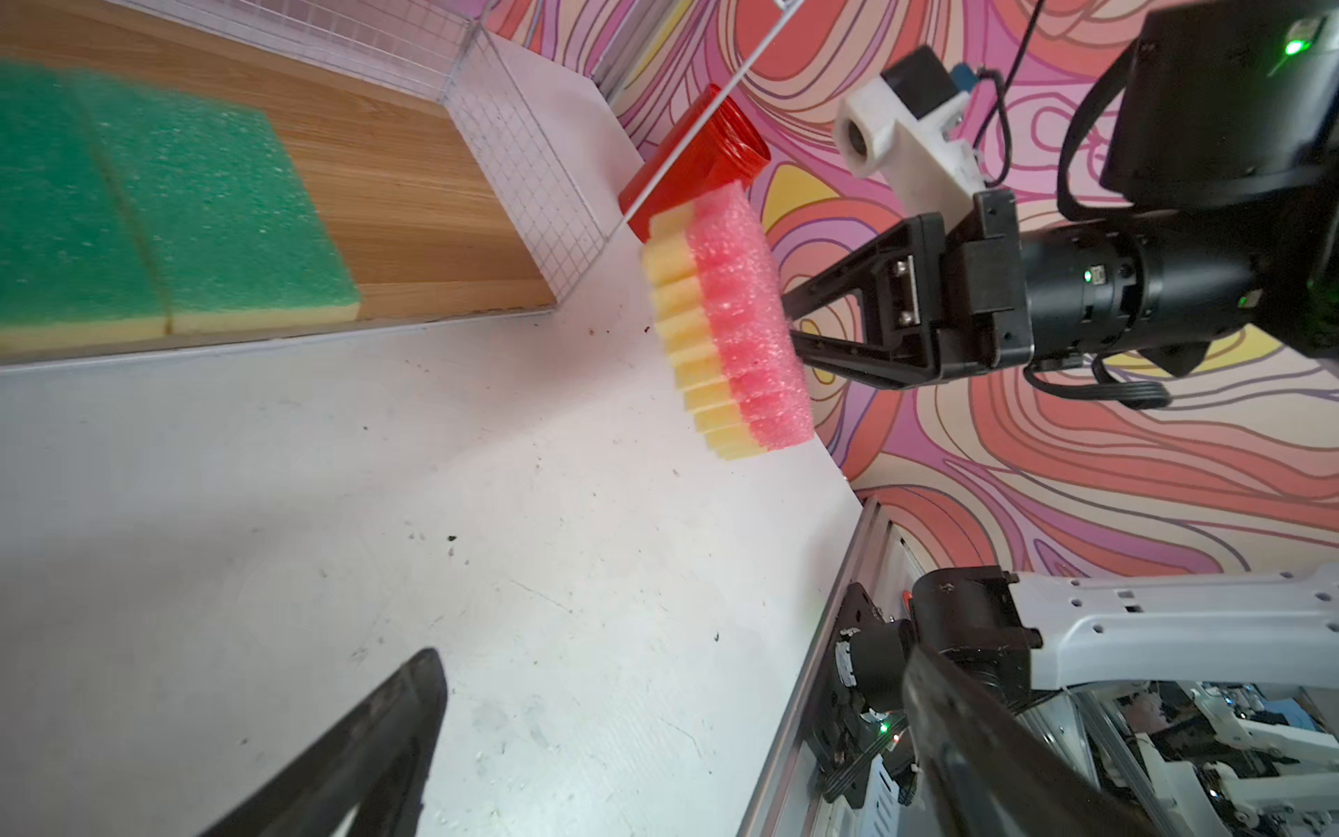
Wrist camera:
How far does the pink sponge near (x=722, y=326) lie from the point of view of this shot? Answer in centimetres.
The depth is 17 centimetres.
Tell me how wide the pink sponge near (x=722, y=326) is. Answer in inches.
My estimate is 2 inches.
